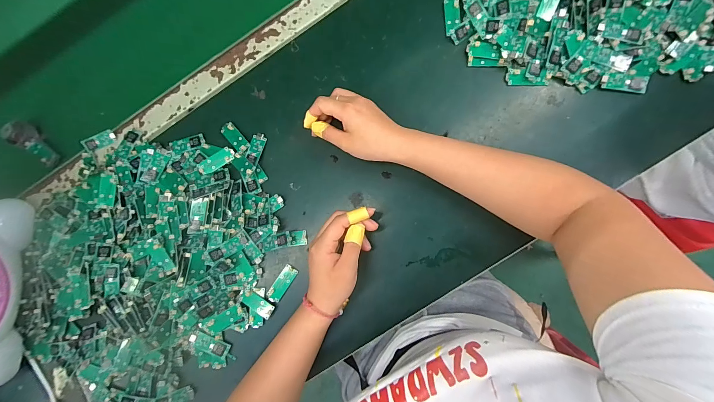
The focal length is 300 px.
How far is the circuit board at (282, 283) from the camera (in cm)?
39.8
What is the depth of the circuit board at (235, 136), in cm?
42.1
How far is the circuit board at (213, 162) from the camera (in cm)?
41.6
